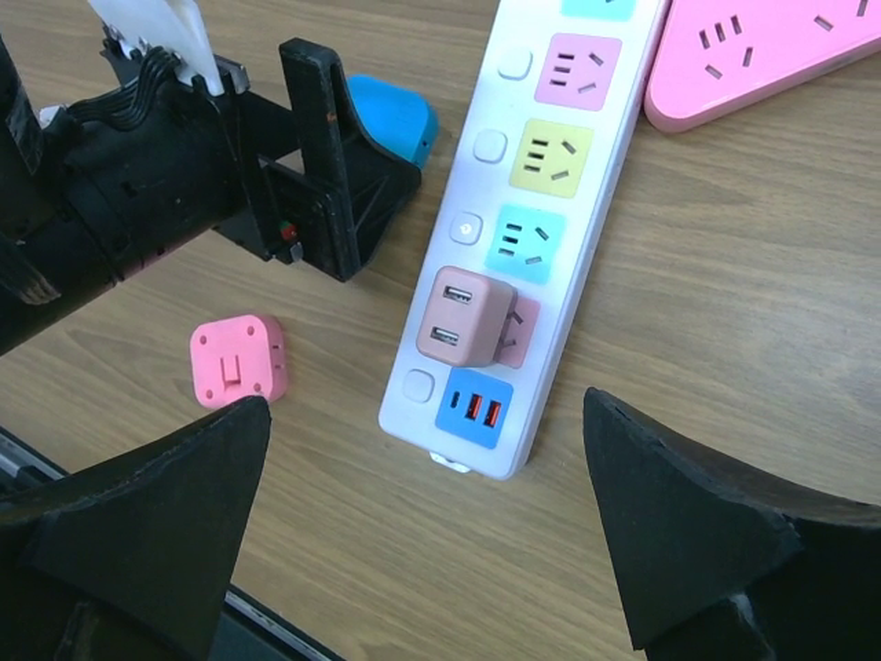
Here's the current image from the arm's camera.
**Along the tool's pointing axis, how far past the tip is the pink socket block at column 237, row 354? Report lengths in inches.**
5.1in.

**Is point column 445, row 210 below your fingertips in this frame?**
No.

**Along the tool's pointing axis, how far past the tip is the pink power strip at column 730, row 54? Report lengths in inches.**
6.1in.

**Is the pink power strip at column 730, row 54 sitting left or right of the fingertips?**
Right.

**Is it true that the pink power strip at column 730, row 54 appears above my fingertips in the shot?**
Yes.

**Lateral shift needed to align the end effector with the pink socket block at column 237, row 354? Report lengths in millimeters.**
Left by 124mm.

